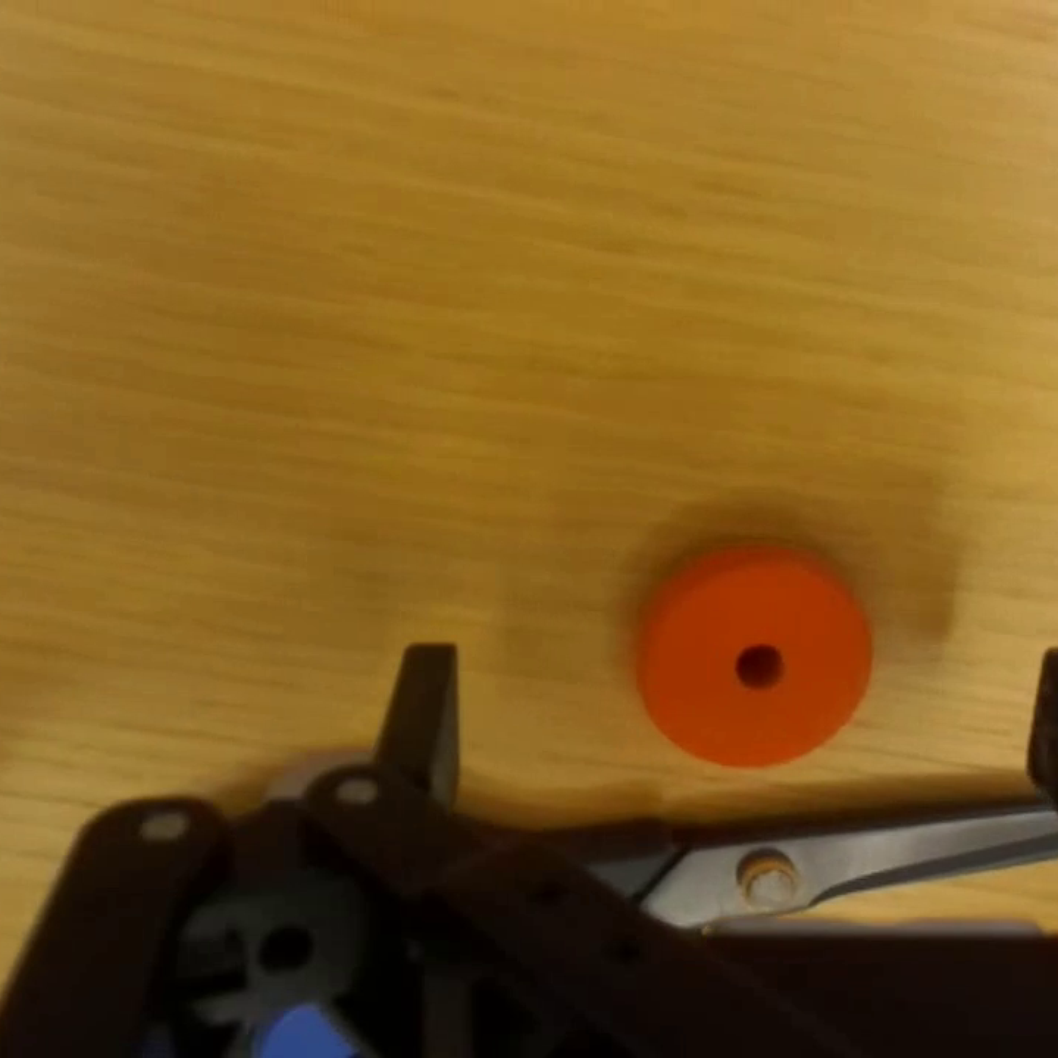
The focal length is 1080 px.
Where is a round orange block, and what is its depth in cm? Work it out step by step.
Location: (754, 651)
Endpoints: (637, 656), (872, 656)
Size in the image = 872 − 637 = 235 px
True size ≈ 3.6 cm
Depth = focal length × true size ÷ size in the image = 1080 × 3.6 ÷ 235 = 16.5 cm
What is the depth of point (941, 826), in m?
0.183
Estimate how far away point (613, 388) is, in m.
0.160
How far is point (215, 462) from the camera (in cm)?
16.3
